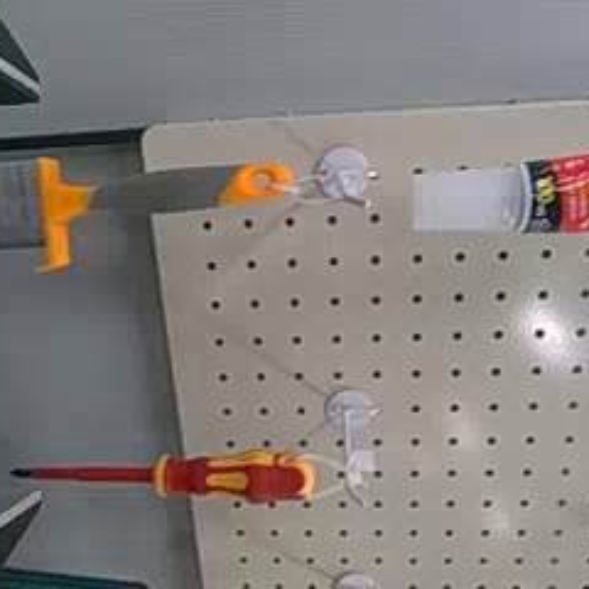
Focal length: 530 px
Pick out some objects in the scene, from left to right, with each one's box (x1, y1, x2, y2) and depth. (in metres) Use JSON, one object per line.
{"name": "red screwdriver", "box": [12, 449, 317, 503], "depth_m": 0.327}
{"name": "white pegboard hook", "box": [314, 147, 380, 209], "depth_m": 0.349}

